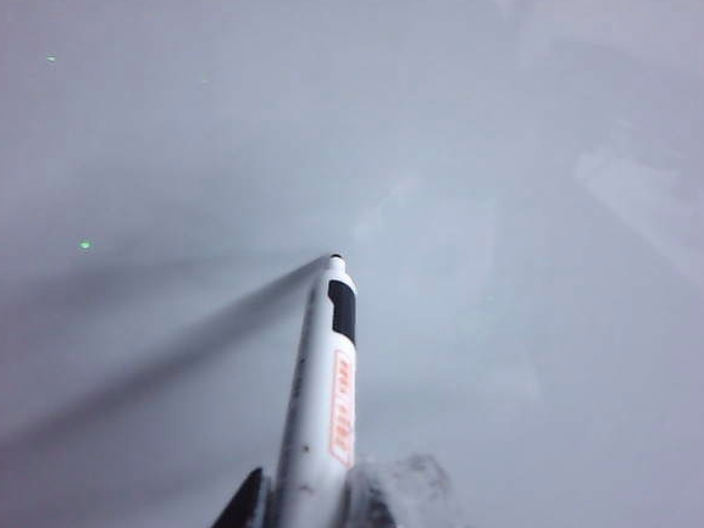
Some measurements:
What's the depth of the whiteboard @ [517, 279] in this frame? (in centimetres) Number only.
20.0
What's the depth to the point at [349, 98]? (in centimetres) Number only.
18.3
Is the marker pen @ [325, 389] out past 20 cm from the camera? Reply YES or NO.
NO
Report the depth value at the point at [513, 378]. (in centimetres) Number only.
21.7
